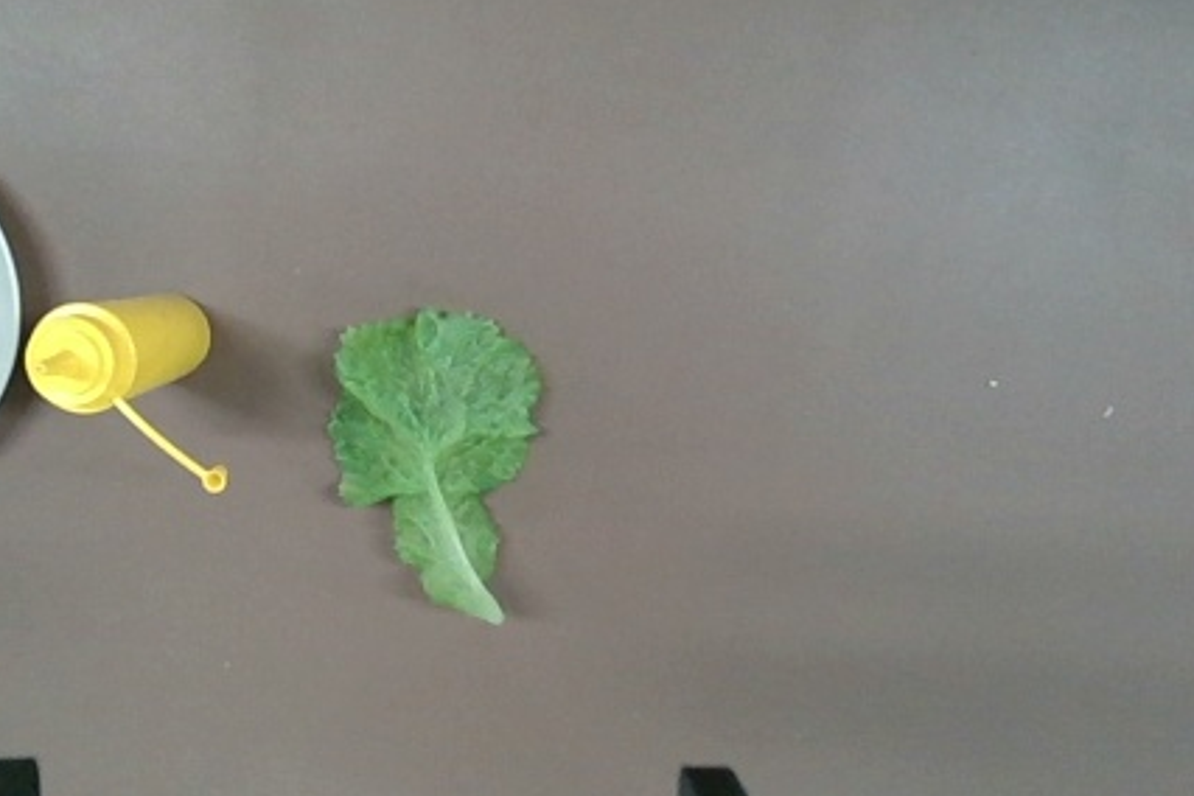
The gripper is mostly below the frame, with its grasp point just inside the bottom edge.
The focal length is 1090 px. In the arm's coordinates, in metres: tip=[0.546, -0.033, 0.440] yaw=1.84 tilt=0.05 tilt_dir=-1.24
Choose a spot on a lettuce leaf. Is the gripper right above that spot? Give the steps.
Lettuce leaf: pixel (430, 424)
Going straight down, the gripper lands at: (452, 413)
Gap right in the image ≈ -0.012 m
Gap up in the image ≈ -0.005 m
Image right, in the arm's axes = (cos(yaw), sin(yaw)) = (cos(1.84), sin(1.84)) = (-0.266, 0.964)
Image up, in the arm's axes = (-sin(yaw), cos(yaw)) = (-0.964, -0.266)
Move = gap right × image right + gap up × image up = -0.012 × (-0.266, 0.964) + (-0.005) × (-0.964, -0.266) = (0.008, -0.010) m
New position = tip + move = (0.546, -0.033) + (0.008, -0.010) = (0.554, -0.043) m
Distance to move = √(0.008² + (-0.010)²) = 0.013 m
Lined up (within 0.02 m)? 0.013 < 0.02, so yes
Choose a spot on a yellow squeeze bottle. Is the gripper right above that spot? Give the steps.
Yellow squeeze bottle: pixel (121, 351)
Going straight down, the gripper lands at: (452, 413)
Gap right in the image ≈ -0.142 m
Gap up in the image ≈ 0.044 m
Image right, in the arm's axes = (cos(yaw), sin(yaw)) = (cos(1.84), sin(1.84)) = (-0.266, 0.964)
Image up, in the arm's axes = (-sin(yaw), cos(yaw)) = (-0.964, -0.266)
Move = gap right × image right + gap up × image up = -0.142 × (-0.266, 0.964) + 0.044 × (-0.964, -0.266) = (-0.005, -0.149) m
New position = tip + move = (0.546, -0.033) + (-0.005, -0.149) = (0.541, -0.182) m
Distance to move = √((-0.005)² + (-0.149)²) = 0.149 m
Lined up (within 0.02 m)? 0.149 ≥ 0.02, so no
